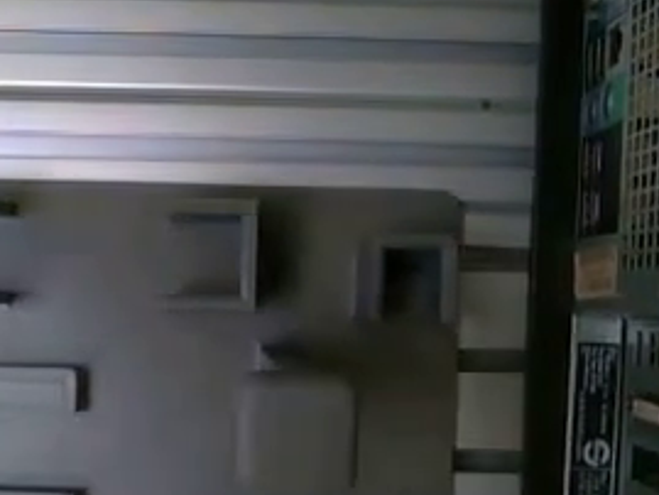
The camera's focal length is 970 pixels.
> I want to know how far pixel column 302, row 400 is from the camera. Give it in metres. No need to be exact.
0.23 metres
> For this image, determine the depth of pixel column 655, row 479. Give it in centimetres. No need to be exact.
33 centimetres
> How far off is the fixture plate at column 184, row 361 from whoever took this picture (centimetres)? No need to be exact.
36 centimetres
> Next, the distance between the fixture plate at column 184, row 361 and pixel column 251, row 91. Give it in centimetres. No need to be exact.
11 centimetres
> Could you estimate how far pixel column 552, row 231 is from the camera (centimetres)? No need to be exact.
38 centimetres
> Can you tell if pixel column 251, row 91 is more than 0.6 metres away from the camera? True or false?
false
